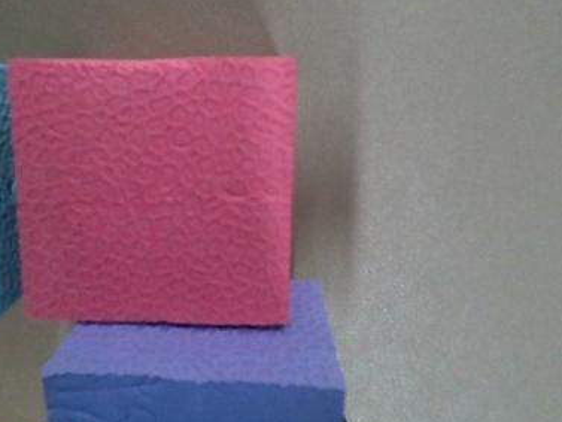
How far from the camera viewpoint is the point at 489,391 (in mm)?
200

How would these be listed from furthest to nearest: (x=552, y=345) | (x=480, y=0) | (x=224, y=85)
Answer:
(x=552, y=345) > (x=480, y=0) > (x=224, y=85)

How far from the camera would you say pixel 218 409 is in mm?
109

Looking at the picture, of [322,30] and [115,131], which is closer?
[115,131]

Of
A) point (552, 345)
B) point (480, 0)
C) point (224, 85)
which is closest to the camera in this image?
point (224, 85)

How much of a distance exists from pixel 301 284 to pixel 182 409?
0.164ft

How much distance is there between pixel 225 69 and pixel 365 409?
137mm

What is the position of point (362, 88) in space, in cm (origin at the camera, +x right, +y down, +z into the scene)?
(2.4, -3.7, 17.6)

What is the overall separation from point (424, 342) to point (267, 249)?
0.327 feet

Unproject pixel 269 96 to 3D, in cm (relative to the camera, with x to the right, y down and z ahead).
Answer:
(-0.2, -2.2, 11.1)

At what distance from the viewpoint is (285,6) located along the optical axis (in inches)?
6.69

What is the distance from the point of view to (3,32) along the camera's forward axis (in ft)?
0.554

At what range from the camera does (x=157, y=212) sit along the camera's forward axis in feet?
0.374

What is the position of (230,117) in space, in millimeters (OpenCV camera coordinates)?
(-10, -18, 111)

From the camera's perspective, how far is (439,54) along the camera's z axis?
0.572 ft

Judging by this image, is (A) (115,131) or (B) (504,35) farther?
(B) (504,35)

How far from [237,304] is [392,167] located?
0.083 m

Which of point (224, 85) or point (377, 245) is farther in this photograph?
point (377, 245)

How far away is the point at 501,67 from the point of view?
176 mm

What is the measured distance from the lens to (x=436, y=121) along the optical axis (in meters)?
0.179

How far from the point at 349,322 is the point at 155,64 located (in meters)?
0.116

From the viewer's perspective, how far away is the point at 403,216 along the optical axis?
0.185 metres
